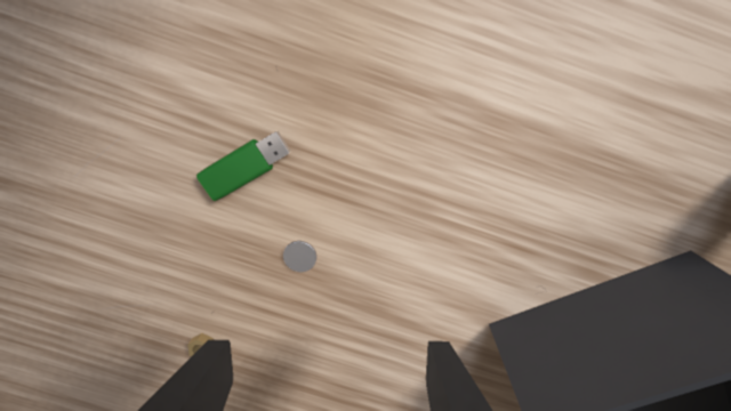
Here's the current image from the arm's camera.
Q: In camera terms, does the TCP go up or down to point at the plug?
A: up
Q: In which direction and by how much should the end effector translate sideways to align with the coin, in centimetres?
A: left 2.4 cm
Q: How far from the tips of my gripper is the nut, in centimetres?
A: 14.1 cm
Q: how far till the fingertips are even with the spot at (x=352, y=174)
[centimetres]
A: 9.3 cm
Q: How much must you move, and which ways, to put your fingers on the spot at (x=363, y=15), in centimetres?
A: right 1.1 cm; up 11.1 cm; forward 8.9 cm
